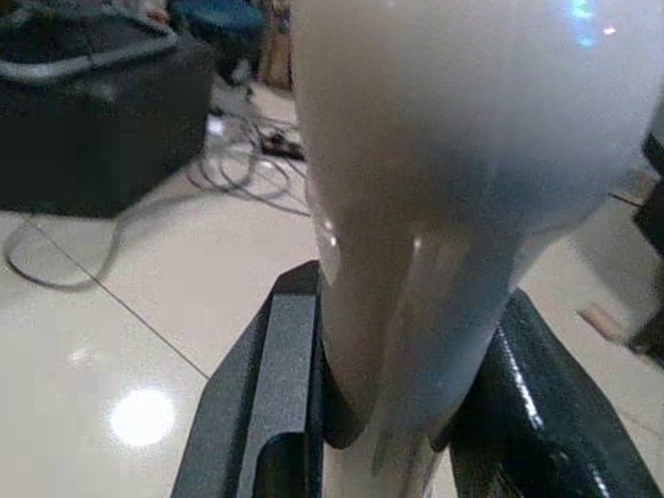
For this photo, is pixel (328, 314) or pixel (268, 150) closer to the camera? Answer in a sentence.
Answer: Of pixel (328, 314) and pixel (268, 150), nearest the camera position is pixel (328, 314).
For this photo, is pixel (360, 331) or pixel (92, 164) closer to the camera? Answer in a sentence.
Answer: Of pixel (360, 331) and pixel (92, 164), nearest the camera position is pixel (360, 331).
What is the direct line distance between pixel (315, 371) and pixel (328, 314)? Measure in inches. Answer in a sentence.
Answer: Pixel (315, 371) and pixel (328, 314) are 0.3 inches apart.
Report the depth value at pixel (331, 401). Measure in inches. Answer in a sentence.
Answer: The range from the camera to pixel (331, 401) is 2.8 inches.
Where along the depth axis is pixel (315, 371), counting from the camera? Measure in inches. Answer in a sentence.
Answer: In this image, the depth of pixel (315, 371) is roughly 2.6 inches.
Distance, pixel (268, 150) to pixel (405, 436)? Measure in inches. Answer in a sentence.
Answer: The distance separating pixel (268, 150) and pixel (405, 436) is roughly 53.4 inches.
